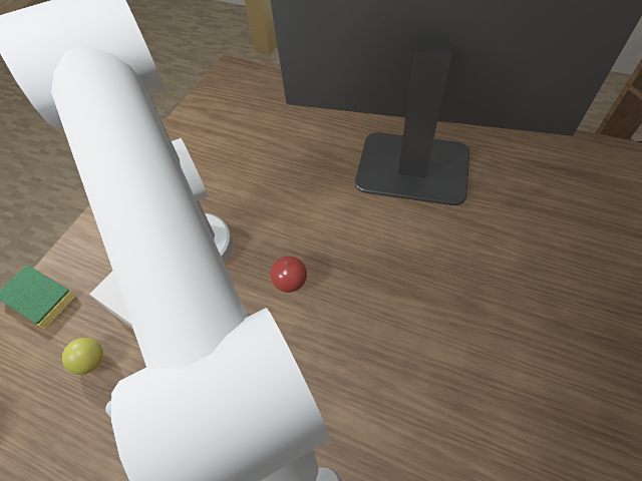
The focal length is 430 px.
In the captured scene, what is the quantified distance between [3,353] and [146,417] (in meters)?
0.651

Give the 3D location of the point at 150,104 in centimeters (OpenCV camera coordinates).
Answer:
(-14.4, -11.5, 36.1)

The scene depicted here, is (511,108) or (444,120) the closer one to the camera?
(511,108)

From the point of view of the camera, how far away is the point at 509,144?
90.3 centimetres

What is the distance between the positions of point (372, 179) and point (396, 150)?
0.316 ft

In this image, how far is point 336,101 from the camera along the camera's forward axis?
782 millimetres

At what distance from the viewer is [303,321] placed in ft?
2.328

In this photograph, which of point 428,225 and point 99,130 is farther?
point 428,225

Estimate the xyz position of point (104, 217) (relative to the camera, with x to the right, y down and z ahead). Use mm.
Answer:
(-151, -16, 297)

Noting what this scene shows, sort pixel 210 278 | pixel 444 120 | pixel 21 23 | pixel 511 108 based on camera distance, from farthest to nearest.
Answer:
pixel 444 120 → pixel 511 108 → pixel 21 23 → pixel 210 278

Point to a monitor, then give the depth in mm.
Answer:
[447, 74], 685 mm

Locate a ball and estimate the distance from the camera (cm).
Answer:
(82, 356), 64.4 cm

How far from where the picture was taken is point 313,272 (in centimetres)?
76.0

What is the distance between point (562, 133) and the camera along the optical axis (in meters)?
0.726

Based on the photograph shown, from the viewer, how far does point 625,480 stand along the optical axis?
1.834ft

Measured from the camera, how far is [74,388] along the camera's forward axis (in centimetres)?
67.0

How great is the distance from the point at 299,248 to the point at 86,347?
0.378 metres

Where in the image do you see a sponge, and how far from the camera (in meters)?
(35,296), 0.736 meters

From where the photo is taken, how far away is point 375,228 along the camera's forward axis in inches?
31.65

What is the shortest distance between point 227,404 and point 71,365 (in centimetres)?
52.8
